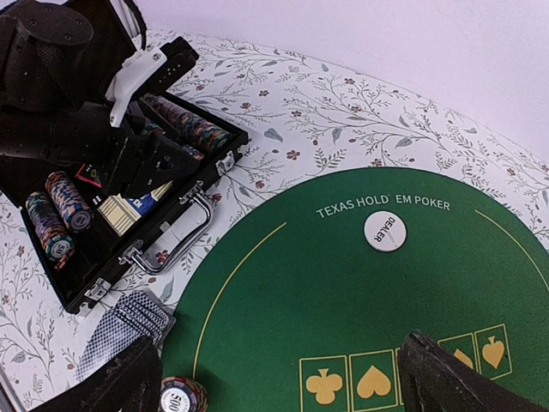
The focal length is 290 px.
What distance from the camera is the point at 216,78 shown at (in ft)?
1.576

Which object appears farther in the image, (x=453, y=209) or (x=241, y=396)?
(x=453, y=209)

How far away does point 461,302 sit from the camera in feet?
0.815

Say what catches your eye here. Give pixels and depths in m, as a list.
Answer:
- white dealer disc [385,231]: 0.299 m

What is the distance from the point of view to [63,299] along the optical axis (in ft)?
0.805

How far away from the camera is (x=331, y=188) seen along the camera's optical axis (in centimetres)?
33.5

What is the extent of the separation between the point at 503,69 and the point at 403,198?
259mm

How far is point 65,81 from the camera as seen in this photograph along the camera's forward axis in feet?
0.488

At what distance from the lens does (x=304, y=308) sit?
26.4 centimetres

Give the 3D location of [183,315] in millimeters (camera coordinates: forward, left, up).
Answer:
(266, 92, -110)

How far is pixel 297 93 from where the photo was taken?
0.438 m

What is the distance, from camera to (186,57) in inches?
8.51

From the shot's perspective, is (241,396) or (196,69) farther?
(196,69)

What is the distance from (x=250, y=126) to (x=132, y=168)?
207mm

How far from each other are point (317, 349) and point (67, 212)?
1.042 feet

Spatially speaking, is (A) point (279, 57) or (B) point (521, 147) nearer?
(B) point (521, 147)

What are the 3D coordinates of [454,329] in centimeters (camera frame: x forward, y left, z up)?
(23.5, -17.7, -12.4)

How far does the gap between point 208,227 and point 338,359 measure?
194 mm
